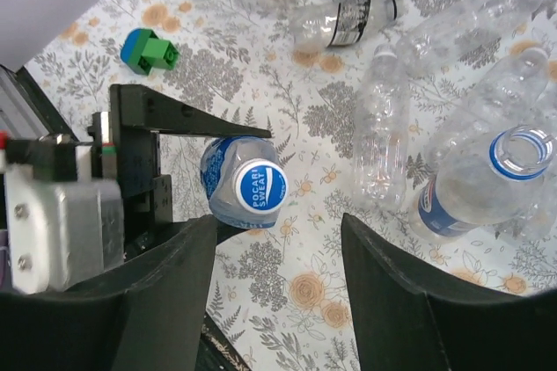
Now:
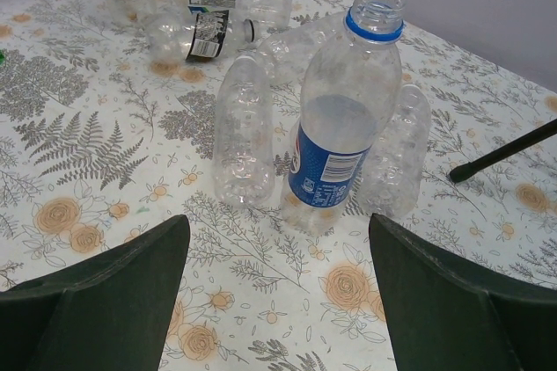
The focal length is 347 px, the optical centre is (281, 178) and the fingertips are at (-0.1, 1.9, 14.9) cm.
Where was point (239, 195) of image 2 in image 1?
[372, 197]
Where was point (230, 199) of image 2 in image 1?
[364, 199]
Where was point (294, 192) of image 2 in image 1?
[423, 221]
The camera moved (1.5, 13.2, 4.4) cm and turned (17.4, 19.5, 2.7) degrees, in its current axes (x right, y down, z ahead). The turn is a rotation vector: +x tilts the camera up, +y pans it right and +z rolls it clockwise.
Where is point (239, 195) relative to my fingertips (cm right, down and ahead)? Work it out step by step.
Same point in image 1: (372, 197)
Lens distortion: small
Without the rotation = (372, 197) rotated by (-17.4, -19.5, -2.7) degrees = (256, 305)
Parallax in y = 305 - 195 = 110 px
Pixels from centre = 305 - 178 = 127 px
Depth = (focal length * move down - pixels from centre * move ahead) / parallax = (347 * 13.2 - 127 * 4.4) / 110 = (4580.4 - 558.8) / 110 = 4021.6 / 110 = 36.6 cm
Right of the camera = (x - centre x) * depth / focal length = (239 - 281) * 36.6 / 347 = -4.4 cm
Down from the camera = (y - centre y) * depth / focal length = (195 - 178) * 36.6 / 347 = 1.8 cm
From the fingertips = (right, down, depth) - fingertips = (-4.4, 1.8, 36.6) - (-0.1, 1.9, 14.9) = (-4.3, -0.1, 21.7) cm
Between the fingers? no
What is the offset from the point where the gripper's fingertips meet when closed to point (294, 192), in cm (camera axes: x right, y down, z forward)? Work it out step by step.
Same point in image 1: (423, 221)
Lens distortion: small
Without the rotation = (423, 221) rotated by (-17.4, -19.5, -2.7) degrees = (307, 324)
Parallax in y = 324 - 192 = 132 px
Pixels from centre = 324 - 178 = 146 px
Depth = (focal length * move down - pixels from centre * move ahead) / parallax = (347 * 13.2 - 146 * 4.4) / 132 = (4580.4 - 642.4) / 132 = 3938 / 132 = 29.8 cm
Right of the camera = (x - centre x) * depth / focal length = (294 - 281) * 29.8 / 347 = 1.1 cm
Down from the camera = (y - centre y) * depth / focal length = (192 - 178) * 29.8 / 347 = 1.2 cm
From the fingertips = (right, down, depth) - fingertips = (1.1, 1.2, 29.8) - (-0.1, 1.9, 14.9) = (1.2, -0.7, 14.9) cm
Between the fingers? no
